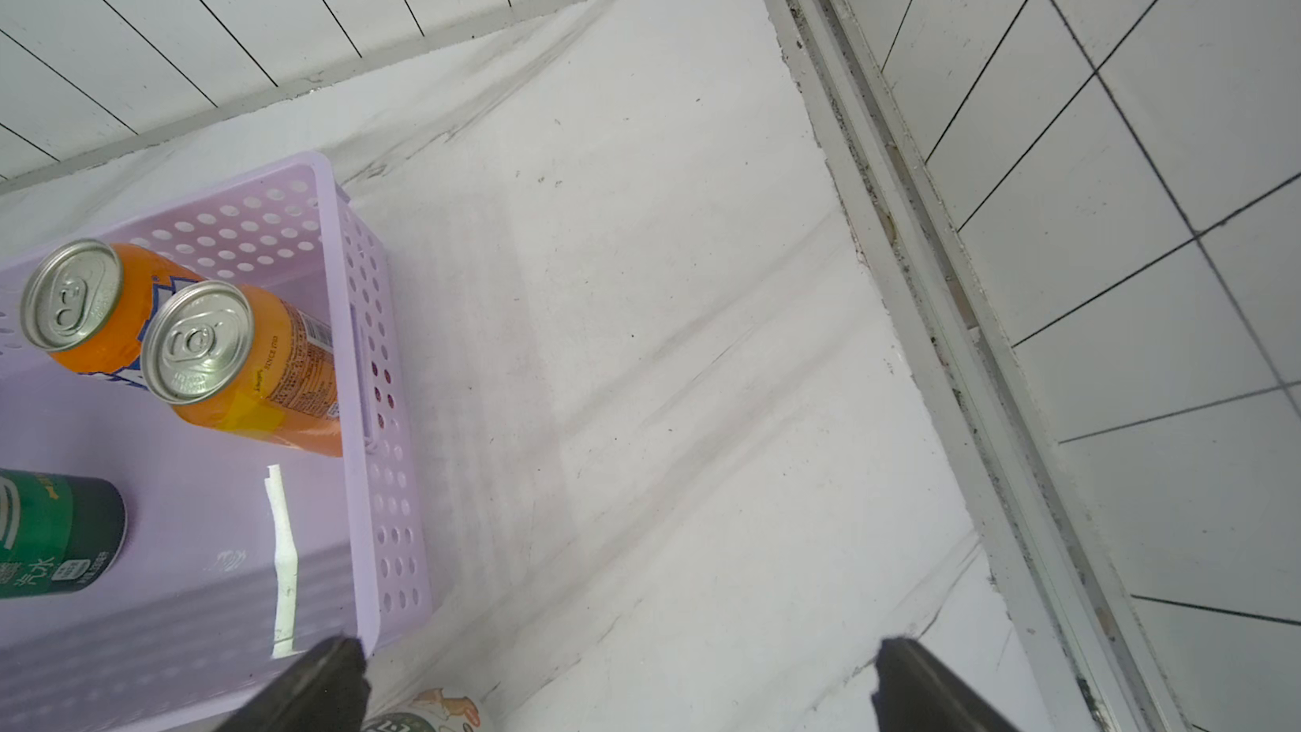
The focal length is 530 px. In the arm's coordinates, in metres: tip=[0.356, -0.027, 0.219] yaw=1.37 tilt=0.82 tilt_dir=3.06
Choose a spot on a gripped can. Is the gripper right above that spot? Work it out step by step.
Gripped can: pixel (237, 359)
Where the gripper would land: (671, 604)
Gap right in the image ≈ -0.180 m
Gap up in the image ≈ 0.093 m
Image right, in the arm's axes = (cos(yaw), sin(yaw)) = (cos(1.37), sin(1.37)) = (0.199, 0.980)
Image up, in the arm's axes = (-sin(yaw), cos(yaw)) = (-0.980, 0.199)
Move = gap right × image right + gap up × image up = -0.180 × (0.199, 0.980) + 0.093 × (-0.980, 0.199) = (-0.127, -0.158) m
Goal = tip + move = (0.356, -0.027) + (-0.127, -0.158) = (0.229, -0.185) m
Distance to move = √((-0.127)² + (-0.158)²) = 0.203 m
Lined up (within 0.02 m)? 0.203 ≥ 0.02, so no
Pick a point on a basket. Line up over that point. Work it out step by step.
Basket: pixel (27, 681)
Where the gripper would land: (671, 604)
Gap right in the image ≈ -0.386 m
Gap up in the image ≈ -0.048 m
Image right, in the arm's axes = (cos(yaw), sin(yaw)) = (cos(1.37), sin(1.37)) = (0.199, 0.980)
Image up, in the arm's axes = (-sin(yaw), cos(yaw)) = (-0.980, 0.199)
Move = gap right × image right + gap up × image up = -0.386 × (0.199, 0.980) + (-0.048) × (-0.980, 0.199) = (-0.030, -0.388) m
Goal = tip + move = (0.356, -0.027) + (-0.030, -0.388) = (0.326, -0.415) m
Distance to move = √((-0.030)² + (-0.388)²) = 0.389 m
Lined up before moving (within 0.02 m)? 0.389 ≥ 0.02, so no
